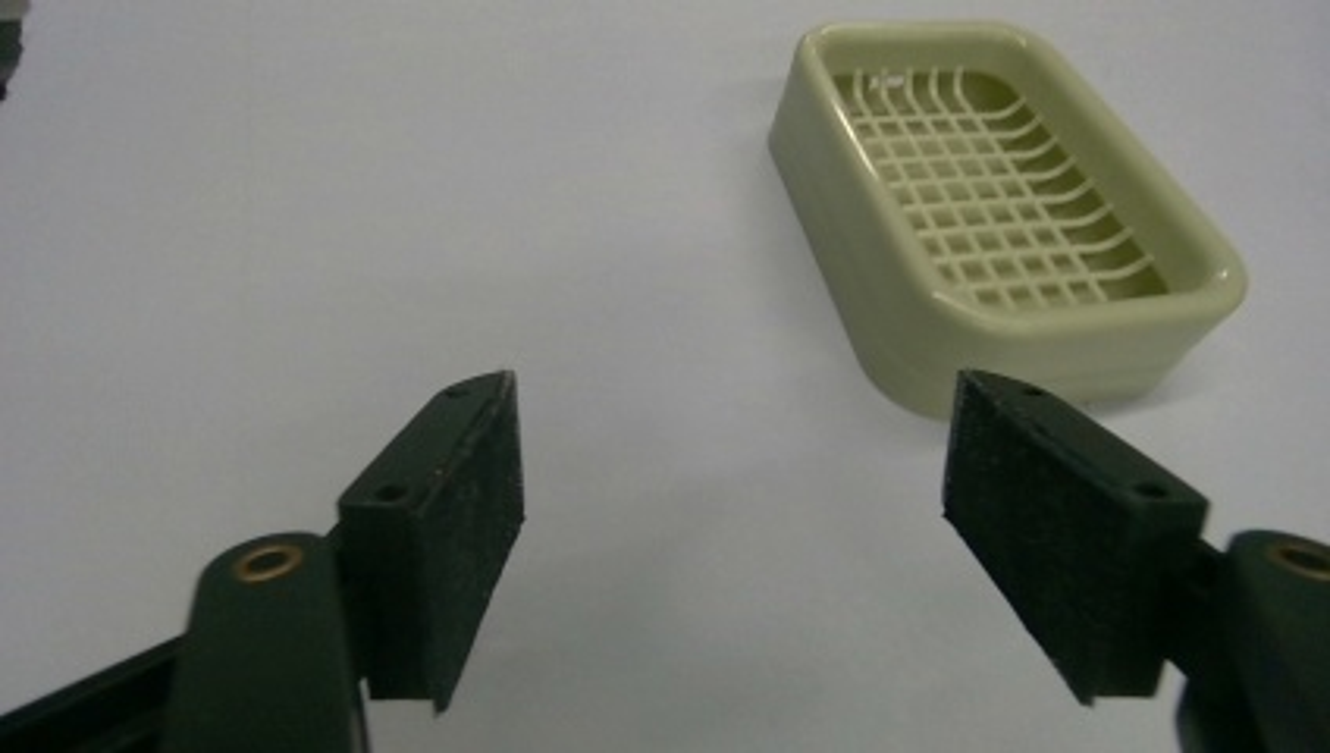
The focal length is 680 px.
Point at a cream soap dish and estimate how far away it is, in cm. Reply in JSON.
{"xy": [1005, 202], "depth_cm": 18.9}
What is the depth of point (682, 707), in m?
0.125
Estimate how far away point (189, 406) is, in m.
0.150
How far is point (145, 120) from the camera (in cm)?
20.2
